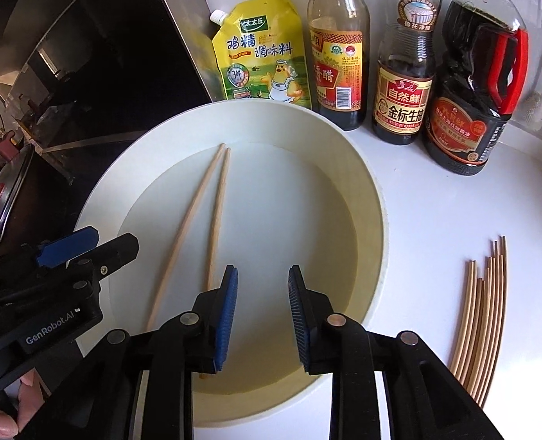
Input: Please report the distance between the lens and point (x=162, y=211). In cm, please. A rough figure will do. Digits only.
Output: 25
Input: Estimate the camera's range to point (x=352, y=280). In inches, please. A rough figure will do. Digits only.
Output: 7
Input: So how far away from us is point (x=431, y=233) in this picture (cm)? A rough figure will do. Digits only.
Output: 20
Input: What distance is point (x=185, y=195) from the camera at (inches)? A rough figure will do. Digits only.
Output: 10
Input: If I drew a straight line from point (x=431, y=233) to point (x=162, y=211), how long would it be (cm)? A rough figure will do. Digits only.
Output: 29
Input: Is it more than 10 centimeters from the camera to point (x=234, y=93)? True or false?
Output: True.
